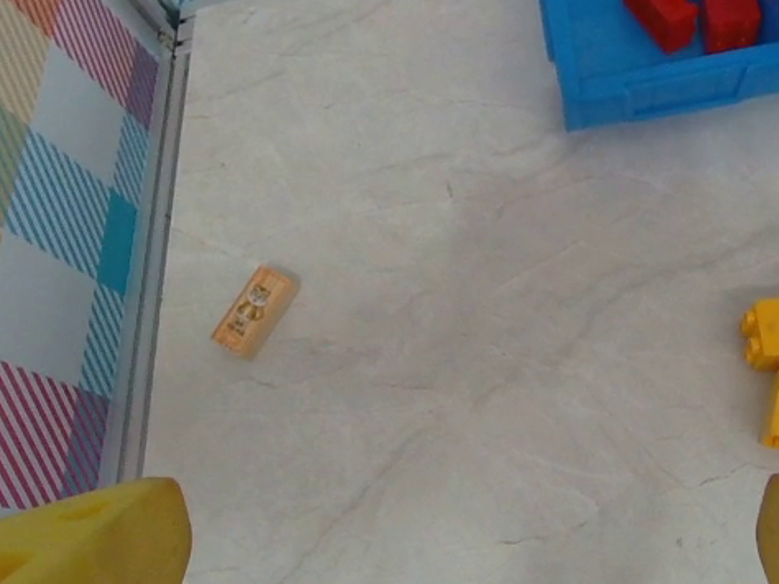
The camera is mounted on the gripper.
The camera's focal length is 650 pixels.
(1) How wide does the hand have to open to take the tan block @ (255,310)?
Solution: 3.2 centimeters or so.
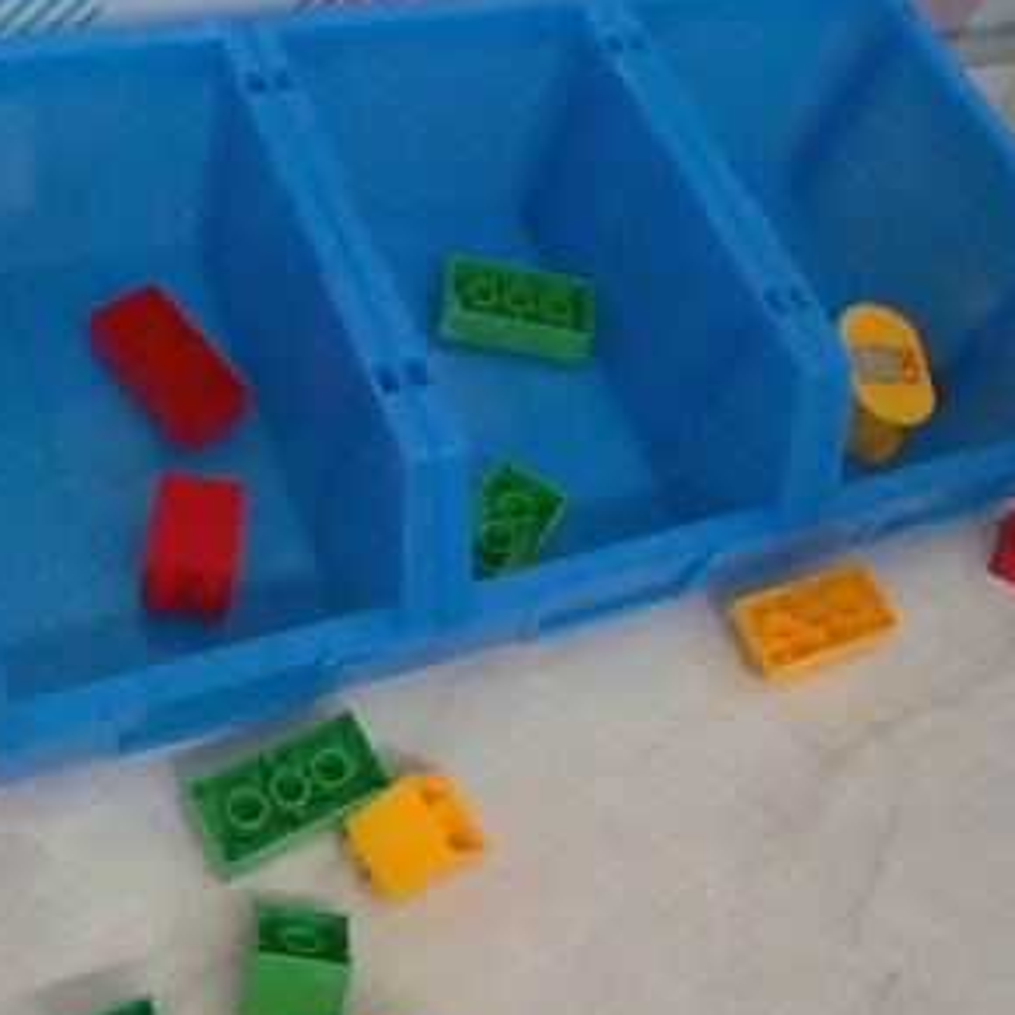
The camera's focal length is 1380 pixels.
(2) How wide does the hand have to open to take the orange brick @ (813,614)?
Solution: 3.4 centimeters or so.
